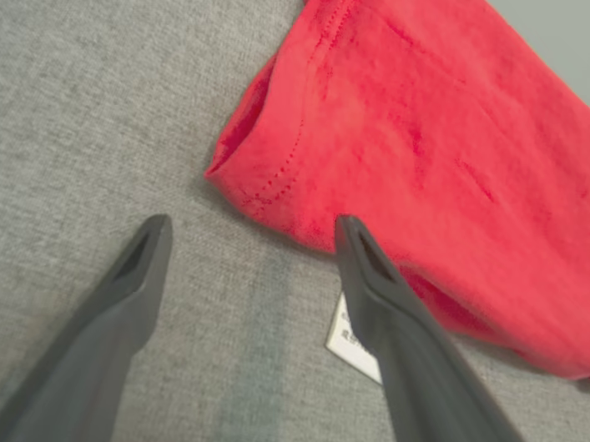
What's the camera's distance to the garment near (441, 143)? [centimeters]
16.2

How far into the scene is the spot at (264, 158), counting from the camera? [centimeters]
10.9

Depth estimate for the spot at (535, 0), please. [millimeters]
578

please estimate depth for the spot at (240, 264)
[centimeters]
11.0

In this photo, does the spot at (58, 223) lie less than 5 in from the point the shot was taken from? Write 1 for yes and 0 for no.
1

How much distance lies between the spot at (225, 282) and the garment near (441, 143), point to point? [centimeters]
10.3

